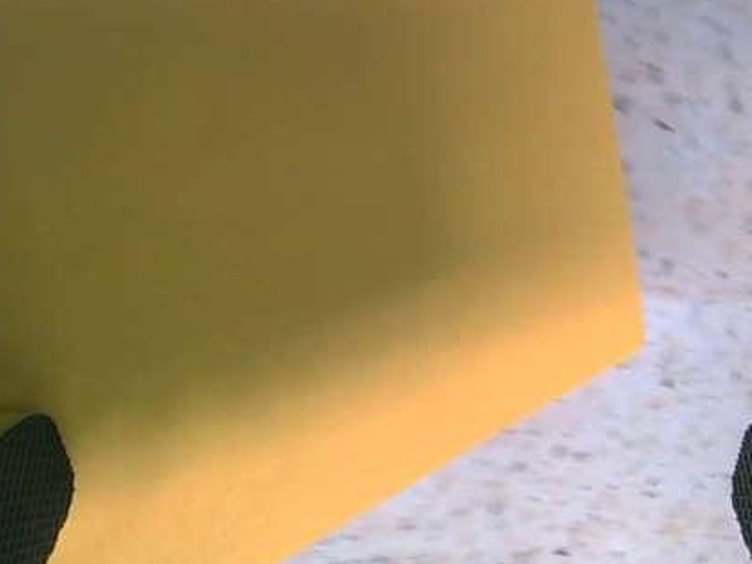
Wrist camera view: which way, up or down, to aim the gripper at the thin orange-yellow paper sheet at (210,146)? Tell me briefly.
Shift up, then it points at the thin orange-yellow paper sheet at (210,146).
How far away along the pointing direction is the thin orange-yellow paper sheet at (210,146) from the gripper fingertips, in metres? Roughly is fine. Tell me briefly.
Still 0.02 meters.
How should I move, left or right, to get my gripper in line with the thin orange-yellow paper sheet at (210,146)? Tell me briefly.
It's left for the thin orange-yellow paper sheet at (210,146).
